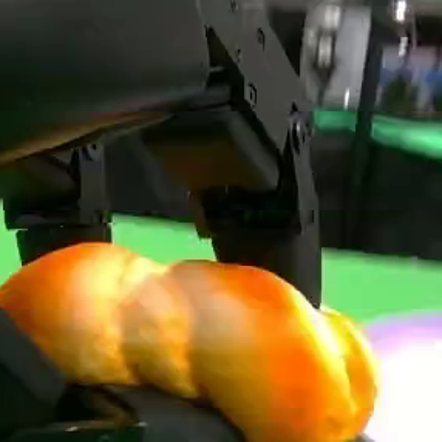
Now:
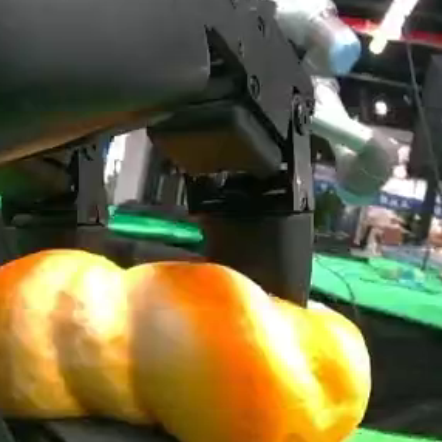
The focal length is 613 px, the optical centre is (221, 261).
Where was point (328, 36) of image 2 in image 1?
out of view
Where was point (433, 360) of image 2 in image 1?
out of view
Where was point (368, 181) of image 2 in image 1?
out of view
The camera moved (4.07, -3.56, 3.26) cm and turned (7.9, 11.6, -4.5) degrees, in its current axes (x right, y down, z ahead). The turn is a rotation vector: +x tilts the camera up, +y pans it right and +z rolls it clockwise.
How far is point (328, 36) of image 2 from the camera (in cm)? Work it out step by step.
Same point in image 1: out of view, so can't triangulate
Depth by eye ≈ 180.3 cm
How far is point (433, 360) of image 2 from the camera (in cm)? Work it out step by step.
Same point in image 1: out of view, so can't triangulate
Depth by eye ≈ 93.5 cm
